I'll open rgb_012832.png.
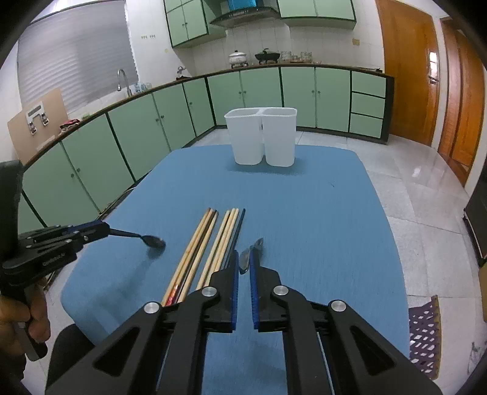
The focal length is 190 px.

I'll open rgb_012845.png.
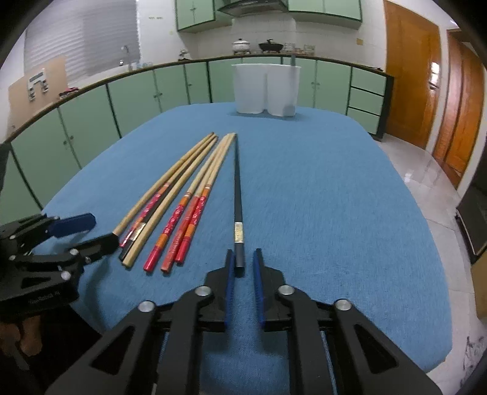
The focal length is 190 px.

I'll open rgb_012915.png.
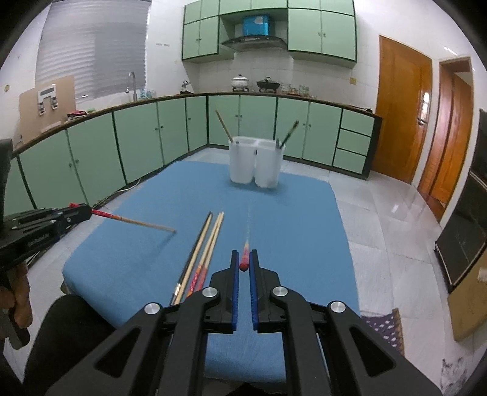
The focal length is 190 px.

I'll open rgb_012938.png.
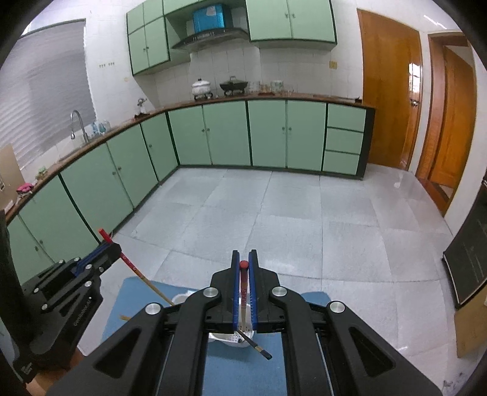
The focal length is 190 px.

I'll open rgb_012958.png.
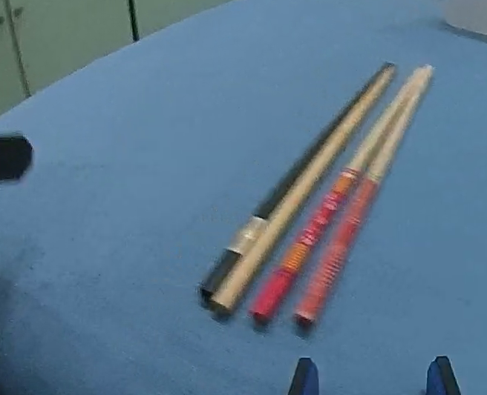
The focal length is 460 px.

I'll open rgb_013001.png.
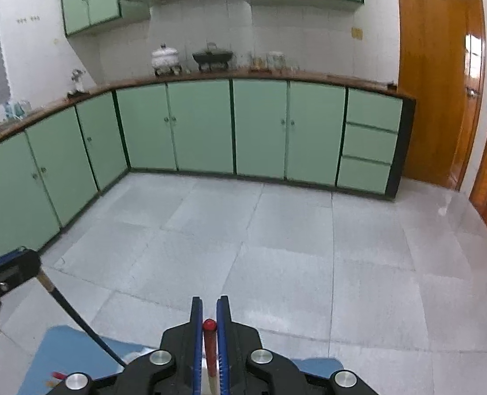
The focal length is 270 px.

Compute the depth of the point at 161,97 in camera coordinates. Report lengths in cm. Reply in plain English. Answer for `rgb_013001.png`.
It's 181.1 centimeters away.
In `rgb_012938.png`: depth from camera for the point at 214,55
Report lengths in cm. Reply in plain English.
Close to 168.6 centimeters.
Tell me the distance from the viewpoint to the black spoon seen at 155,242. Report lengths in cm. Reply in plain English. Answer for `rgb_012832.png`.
27.4 centimeters from the camera.
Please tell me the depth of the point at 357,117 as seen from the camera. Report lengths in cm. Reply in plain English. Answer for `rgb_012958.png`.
It's 25.0 centimeters away.
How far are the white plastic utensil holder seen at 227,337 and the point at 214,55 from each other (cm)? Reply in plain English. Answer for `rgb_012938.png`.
Close to 252.4 centimeters.
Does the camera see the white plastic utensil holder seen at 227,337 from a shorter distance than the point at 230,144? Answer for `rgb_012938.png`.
yes
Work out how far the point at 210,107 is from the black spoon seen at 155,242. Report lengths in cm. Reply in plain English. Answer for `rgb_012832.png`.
Looks like 231.0 centimeters.
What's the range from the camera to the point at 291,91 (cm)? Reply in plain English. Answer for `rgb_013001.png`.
Its depth is about 160.3 centimeters.
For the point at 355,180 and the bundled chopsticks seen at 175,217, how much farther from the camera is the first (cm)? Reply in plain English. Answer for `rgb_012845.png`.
3.9 centimeters.
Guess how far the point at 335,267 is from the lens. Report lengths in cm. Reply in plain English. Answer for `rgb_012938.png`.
It's about 98.1 centimeters away.
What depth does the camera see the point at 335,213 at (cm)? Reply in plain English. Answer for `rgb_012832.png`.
Roughly 28.5 centimeters from the viewpoint.
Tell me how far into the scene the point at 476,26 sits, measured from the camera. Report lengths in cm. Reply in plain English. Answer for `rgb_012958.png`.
I'd say 39.2 centimeters.
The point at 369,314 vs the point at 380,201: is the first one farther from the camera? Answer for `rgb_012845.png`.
no
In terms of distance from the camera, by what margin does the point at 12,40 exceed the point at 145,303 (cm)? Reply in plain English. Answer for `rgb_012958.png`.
107.0 centimeters, approximately.
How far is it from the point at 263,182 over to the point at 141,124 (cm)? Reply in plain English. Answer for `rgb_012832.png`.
About 150.4 centimeters, straight-line.
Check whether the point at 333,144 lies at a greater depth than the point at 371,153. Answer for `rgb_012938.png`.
no
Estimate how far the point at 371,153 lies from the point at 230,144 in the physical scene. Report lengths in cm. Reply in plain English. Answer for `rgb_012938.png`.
Close to 177.5 centimeters.
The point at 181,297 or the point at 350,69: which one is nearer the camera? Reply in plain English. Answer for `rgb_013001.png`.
The nearer one is the point at 181,297.
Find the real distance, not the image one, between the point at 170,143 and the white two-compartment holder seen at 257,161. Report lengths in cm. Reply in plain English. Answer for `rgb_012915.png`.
roughly 166.8 centimeters
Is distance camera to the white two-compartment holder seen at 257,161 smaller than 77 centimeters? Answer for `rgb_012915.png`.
yes
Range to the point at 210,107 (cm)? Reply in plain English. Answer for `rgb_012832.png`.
212.8 centimeters or so.
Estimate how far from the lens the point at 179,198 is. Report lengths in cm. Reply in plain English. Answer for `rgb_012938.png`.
The point at 179,198 sits about 169.5 centimeters away.
